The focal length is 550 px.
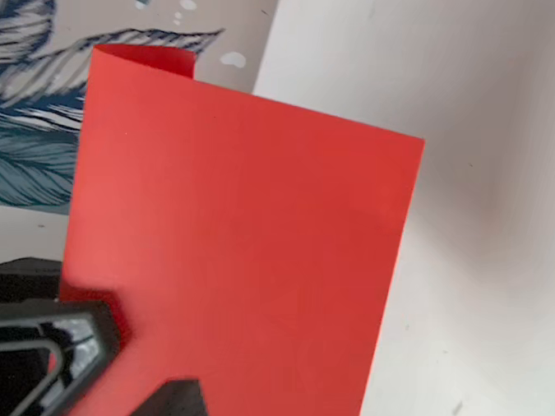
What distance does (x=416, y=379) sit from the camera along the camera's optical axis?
28.6 cm

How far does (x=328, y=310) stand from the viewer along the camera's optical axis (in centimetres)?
16.8

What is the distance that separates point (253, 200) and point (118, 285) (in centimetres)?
4.6

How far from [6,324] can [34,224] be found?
0.531 metres

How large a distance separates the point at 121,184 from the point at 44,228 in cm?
55.0

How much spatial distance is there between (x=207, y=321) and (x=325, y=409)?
41mm

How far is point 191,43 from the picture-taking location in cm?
66.4

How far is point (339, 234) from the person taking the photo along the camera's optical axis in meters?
0.161

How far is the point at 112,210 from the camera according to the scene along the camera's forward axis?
0.179 metres

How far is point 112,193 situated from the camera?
0.583 feet

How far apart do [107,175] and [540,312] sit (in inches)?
6.38

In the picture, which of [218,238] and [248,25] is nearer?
[218,238]

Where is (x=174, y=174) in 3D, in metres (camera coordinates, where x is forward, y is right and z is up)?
(0.170, -0.027, 0.010)

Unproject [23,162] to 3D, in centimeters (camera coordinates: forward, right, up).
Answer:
(66.5, -24.8, 5.3)

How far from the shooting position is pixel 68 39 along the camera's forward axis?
634 millimetres

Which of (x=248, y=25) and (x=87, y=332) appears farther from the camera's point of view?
(x=248, y=25)

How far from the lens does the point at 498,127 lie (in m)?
0.246

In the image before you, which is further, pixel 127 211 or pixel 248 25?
pixel 248 25

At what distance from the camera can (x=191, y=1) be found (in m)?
0.649

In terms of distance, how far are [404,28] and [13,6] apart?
0.438 metres

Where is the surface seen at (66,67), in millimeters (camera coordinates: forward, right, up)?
(643, -211, 143)
